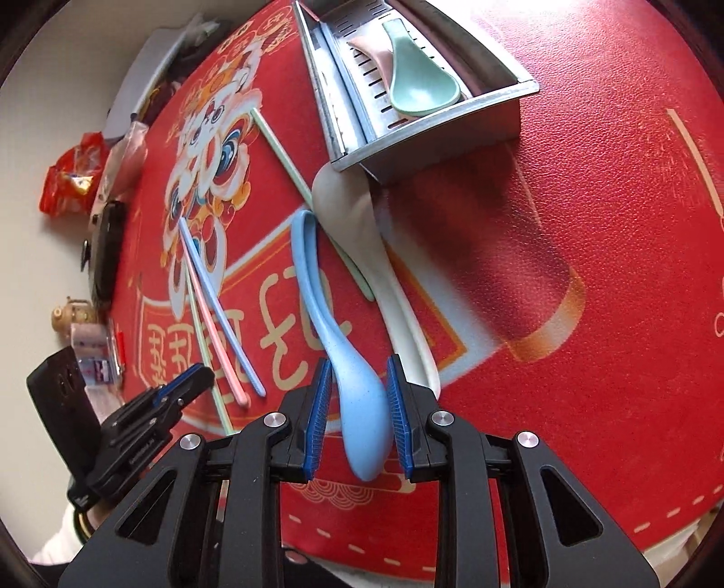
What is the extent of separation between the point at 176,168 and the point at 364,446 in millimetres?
419

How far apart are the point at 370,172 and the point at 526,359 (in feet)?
0.369

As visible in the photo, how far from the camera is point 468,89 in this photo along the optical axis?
0.117 metres

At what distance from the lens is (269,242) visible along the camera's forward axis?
0.612 feet

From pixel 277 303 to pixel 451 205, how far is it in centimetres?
12.2

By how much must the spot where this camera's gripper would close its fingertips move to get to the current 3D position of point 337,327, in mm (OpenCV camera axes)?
(-11, -23, 18)

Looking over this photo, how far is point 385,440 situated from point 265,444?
0.230 ft

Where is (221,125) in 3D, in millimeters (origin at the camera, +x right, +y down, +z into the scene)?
(-160, -207, 253)

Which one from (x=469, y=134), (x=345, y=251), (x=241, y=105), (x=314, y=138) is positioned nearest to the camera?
(x=469, y=134)

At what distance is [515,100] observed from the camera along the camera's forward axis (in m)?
0.080

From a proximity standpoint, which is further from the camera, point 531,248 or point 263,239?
point 263,239

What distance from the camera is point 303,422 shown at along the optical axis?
0.255ft

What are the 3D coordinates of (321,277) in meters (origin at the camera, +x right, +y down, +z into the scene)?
(-0.021, -0.014, 0.162)

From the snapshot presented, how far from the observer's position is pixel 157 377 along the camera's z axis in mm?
298

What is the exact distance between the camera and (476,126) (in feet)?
0.322

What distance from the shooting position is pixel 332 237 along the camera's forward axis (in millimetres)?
146

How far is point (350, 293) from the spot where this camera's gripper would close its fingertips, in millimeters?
46

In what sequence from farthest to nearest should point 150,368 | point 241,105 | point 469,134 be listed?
point 150,368, point 241,105, point 469,134

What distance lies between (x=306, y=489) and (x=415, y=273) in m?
0.162

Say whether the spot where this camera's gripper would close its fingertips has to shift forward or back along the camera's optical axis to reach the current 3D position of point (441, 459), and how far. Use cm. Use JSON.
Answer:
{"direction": "back", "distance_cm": 6.7}

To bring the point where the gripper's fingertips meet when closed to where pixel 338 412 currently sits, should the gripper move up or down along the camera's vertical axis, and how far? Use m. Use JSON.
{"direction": "down", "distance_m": 0.028}

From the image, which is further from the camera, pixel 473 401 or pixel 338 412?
pixel 338 412

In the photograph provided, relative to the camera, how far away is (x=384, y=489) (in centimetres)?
13.4

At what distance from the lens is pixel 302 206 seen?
173 millimetres

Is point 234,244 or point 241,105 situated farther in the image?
point 241,105

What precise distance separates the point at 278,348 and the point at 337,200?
10.1 centimetres

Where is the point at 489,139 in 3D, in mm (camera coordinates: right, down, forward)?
(65, -79, 109)
